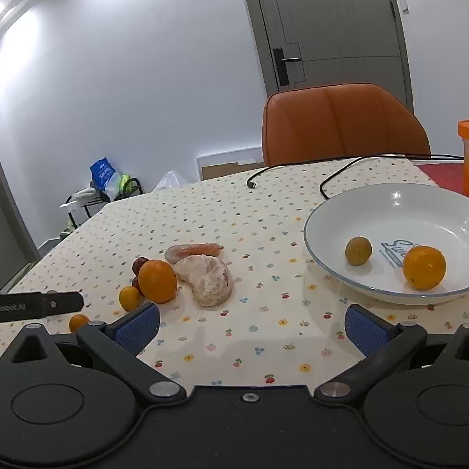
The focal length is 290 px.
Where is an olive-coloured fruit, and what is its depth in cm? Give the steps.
Position in the image: (358, 252)
Opposite edges: (358, 236), (358, 265)
Size in pixels = 265 - 236 = 29 px
Physical size ≈ 2.7 cm
Distance = focal length * physical size / size in pixels = 290 * 2.7 / 29 = 27.0 cm
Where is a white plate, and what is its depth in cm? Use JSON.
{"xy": [399, 216], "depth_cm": 32.1}
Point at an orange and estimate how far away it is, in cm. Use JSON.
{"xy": [425, 262], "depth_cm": 20.4}
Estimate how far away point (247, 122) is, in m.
1.713
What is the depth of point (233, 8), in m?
1.348
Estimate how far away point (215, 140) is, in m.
1.792
